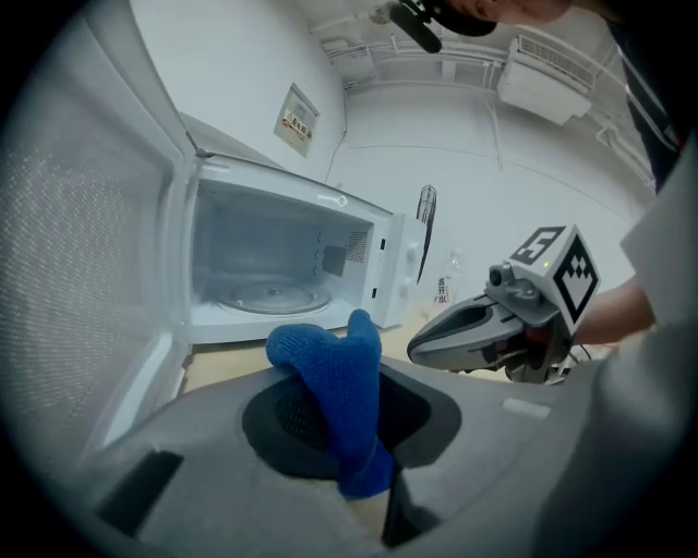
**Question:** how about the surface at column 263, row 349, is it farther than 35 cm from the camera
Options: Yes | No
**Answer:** No

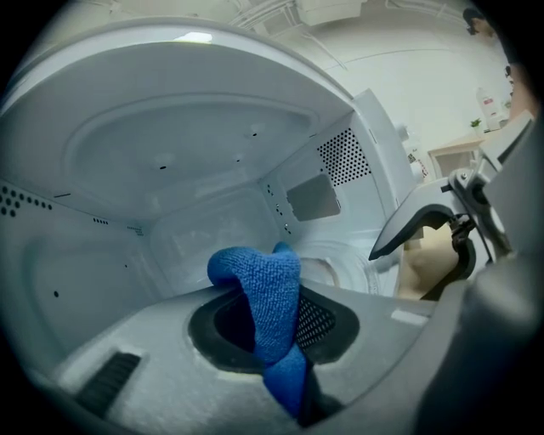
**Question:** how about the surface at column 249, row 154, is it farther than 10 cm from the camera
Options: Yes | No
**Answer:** Yes

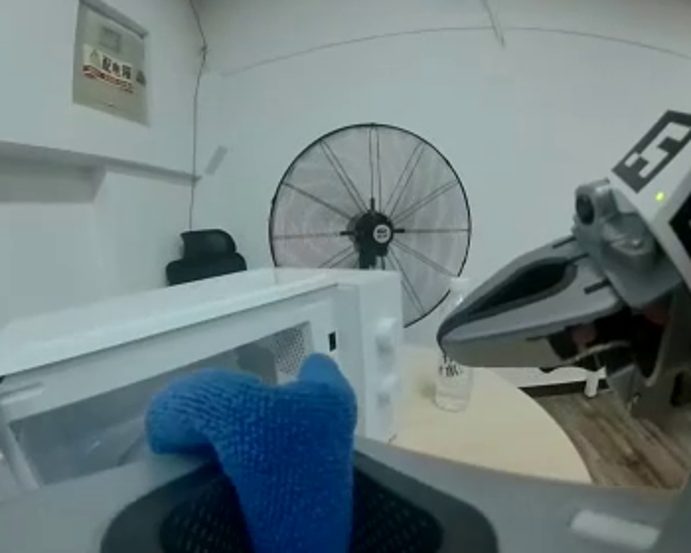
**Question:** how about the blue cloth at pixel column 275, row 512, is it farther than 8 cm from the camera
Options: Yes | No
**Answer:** No

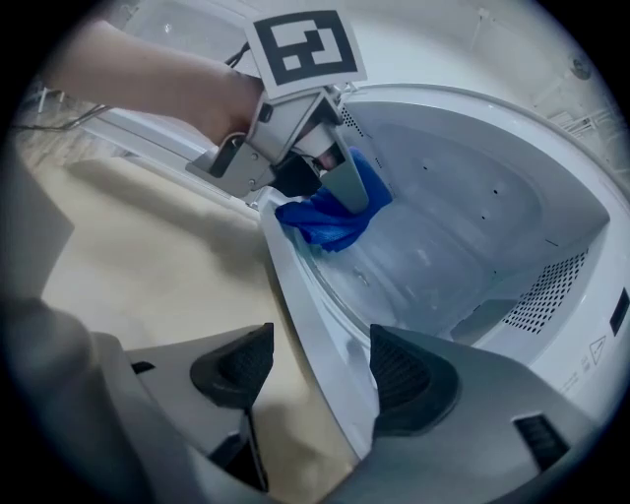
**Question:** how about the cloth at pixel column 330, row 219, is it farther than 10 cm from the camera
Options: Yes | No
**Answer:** Yes

